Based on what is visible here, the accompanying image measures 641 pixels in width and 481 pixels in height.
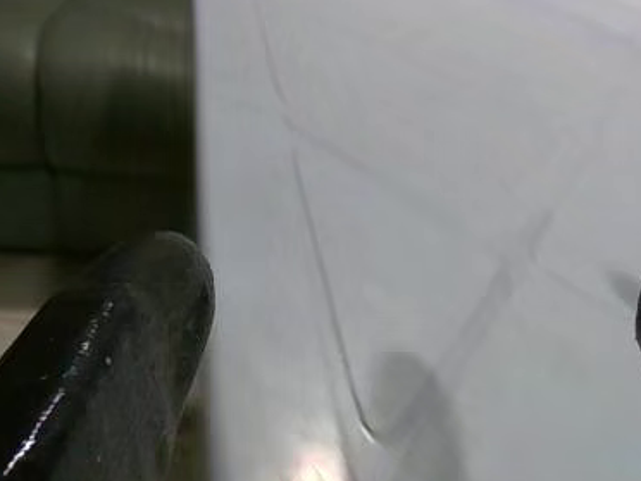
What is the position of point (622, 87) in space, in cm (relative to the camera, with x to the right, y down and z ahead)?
(17.5, -8.9, 38.9)

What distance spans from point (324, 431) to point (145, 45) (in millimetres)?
890

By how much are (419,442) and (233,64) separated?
0.208 metres

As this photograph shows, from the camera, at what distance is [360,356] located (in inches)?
6.98

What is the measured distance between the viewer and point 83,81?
91.7cm

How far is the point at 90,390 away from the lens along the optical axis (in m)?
0.067

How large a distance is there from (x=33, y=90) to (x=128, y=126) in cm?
12.1

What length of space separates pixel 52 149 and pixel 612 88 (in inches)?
30.33

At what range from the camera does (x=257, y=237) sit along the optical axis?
0.211 m

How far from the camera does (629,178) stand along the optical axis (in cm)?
28.9

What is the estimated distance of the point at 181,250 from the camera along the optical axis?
99mm

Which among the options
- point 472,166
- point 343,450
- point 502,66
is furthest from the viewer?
point 502,66

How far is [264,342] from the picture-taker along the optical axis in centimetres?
17.6

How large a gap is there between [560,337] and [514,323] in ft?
0.045

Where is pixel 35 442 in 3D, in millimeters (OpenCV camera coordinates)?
(-24, 17, 62)

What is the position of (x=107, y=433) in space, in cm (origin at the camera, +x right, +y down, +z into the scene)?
(-2.0, 1.9, 7.0)

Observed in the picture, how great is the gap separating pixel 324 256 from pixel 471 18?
30.2cm

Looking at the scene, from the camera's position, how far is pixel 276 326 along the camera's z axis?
181mm

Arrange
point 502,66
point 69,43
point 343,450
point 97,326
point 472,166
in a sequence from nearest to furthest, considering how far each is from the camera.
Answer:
point 97,326 < point 343,450 < point 472,166 < point 502,66 < point 69,43

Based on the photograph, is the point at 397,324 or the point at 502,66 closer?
the point at 397,324

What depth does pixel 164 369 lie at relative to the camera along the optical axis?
0.087 m

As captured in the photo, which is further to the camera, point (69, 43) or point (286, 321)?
point (69, 43)

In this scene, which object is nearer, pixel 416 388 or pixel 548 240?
pixel 416 388
